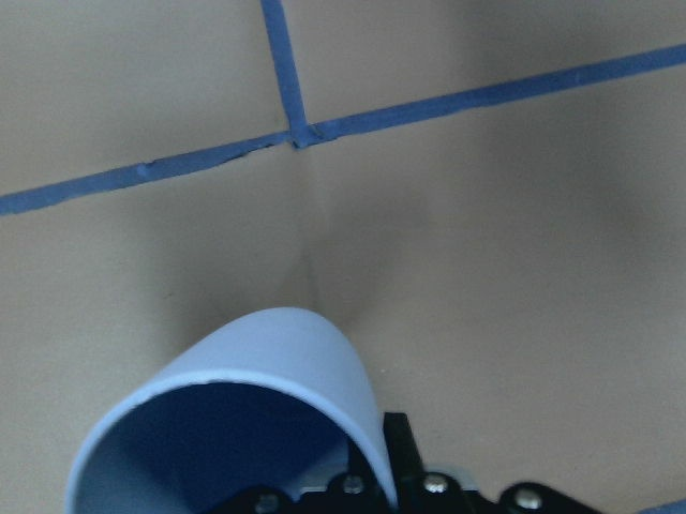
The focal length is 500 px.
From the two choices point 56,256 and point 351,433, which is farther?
point 56,256

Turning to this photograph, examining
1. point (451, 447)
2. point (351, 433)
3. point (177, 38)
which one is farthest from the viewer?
point (451, 447)

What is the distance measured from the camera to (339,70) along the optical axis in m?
0.241

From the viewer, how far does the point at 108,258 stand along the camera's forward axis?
24.2 cm

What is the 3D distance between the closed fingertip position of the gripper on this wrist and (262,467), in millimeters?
64

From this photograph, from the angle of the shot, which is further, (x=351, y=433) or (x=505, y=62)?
(x=505, y=62)

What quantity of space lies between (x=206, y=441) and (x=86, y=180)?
0.453 ft

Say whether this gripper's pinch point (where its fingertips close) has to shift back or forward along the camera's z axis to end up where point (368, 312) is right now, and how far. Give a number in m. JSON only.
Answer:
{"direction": "forward", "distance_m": 0.089}

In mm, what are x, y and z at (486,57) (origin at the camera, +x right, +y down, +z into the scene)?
(68, -98, 243)

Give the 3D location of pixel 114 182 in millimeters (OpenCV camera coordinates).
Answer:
(-113, -36, 239)

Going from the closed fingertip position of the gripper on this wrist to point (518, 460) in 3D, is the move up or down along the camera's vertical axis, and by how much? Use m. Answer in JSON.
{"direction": "down", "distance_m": 0.049}

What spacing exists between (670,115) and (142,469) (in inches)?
11.12

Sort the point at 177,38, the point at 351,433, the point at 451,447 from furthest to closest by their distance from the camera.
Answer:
the point at 451,447, the point at 177,38, the point at 351,433

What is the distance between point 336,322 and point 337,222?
5.1cm

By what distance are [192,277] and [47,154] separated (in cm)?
9.0

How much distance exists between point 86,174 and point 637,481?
32.4 cm

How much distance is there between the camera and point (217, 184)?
0.242 metres

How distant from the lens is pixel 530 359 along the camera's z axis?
0.838 ft

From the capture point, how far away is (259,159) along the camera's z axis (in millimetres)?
242

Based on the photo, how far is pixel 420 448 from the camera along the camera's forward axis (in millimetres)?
256

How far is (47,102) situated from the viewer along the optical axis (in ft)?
0.772

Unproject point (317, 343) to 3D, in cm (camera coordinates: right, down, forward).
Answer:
(-1.2, 3.4, 19.3)

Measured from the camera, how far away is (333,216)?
0.806 ft

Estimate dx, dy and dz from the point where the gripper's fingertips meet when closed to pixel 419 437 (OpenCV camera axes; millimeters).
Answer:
(25, 35, 95)

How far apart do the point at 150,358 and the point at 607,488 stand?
24.8 centimetres

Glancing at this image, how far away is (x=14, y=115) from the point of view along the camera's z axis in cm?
23.5
